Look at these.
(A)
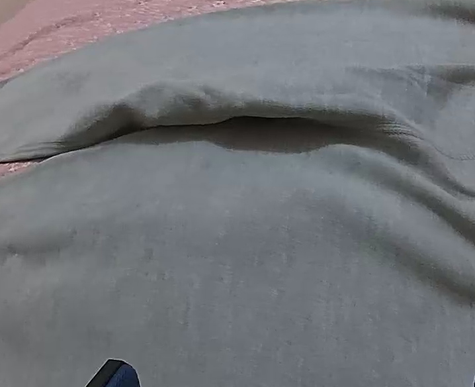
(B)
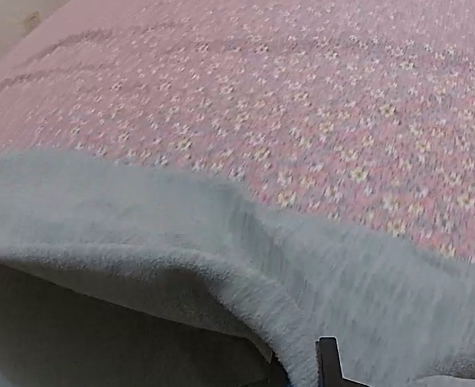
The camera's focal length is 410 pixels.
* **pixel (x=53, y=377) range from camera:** 21.8 cm
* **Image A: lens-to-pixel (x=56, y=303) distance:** 21.6 cm
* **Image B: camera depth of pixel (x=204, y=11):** 50.5 cm
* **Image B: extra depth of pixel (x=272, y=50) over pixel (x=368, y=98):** 8.7 cm
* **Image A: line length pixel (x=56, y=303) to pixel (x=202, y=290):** 9.3 cm
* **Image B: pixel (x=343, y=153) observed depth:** 27.0 cm
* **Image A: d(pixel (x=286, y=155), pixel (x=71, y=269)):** 14.2 cm
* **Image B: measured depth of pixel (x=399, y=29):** 35.9 cm
